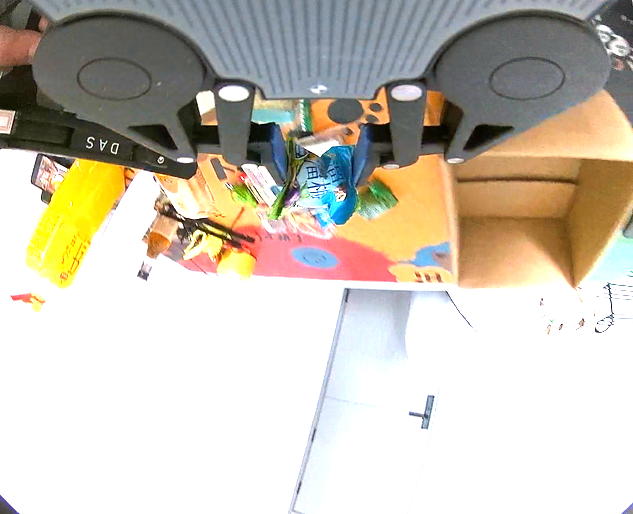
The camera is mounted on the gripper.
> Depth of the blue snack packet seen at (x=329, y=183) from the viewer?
It's roughly 14 centimetres from the lens.
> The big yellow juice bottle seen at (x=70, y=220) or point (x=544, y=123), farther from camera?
The big yellow juice bottle seen at (x=70, y=220), by depth.
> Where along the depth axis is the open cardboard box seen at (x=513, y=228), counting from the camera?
The open cardboard box seen at (x=513, y=228) sits about 31 centimetres away.
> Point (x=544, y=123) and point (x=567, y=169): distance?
Around 15 centimetres.
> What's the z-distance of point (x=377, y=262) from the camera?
That's 54 centimetres.
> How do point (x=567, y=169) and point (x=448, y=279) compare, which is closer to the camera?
Looks like point (x=567, y=169).
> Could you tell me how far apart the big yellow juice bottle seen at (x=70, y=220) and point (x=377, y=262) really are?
Estimated: 55 centimetres.
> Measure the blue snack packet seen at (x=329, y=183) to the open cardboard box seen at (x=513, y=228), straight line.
Around 29 centimetres.
